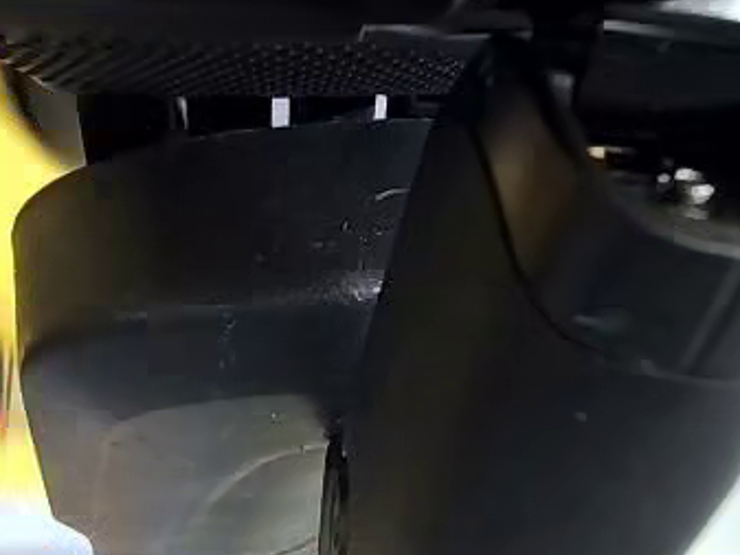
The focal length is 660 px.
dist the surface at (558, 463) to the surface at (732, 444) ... 17 mm
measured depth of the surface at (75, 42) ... 66 mm
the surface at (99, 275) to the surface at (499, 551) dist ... 65 mm
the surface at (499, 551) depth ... 75 mm
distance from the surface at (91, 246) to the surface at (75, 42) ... 39 mm
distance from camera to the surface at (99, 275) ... 96 mm
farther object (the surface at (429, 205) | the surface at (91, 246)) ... the surface at (91, 246)
